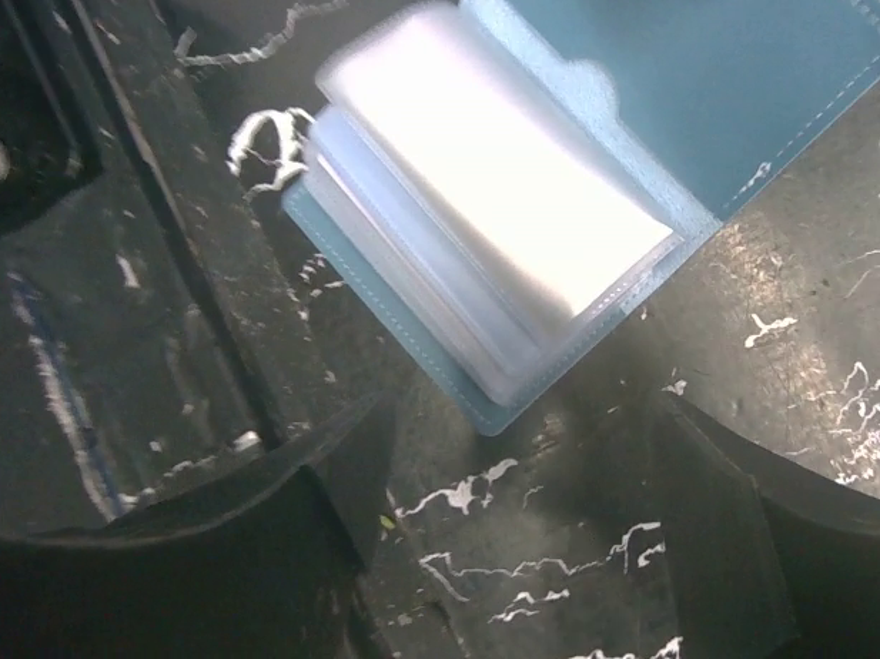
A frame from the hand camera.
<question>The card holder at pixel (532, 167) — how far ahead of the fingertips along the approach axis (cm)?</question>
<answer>6.2</answer>
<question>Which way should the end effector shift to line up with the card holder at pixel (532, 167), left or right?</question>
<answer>right</answer>
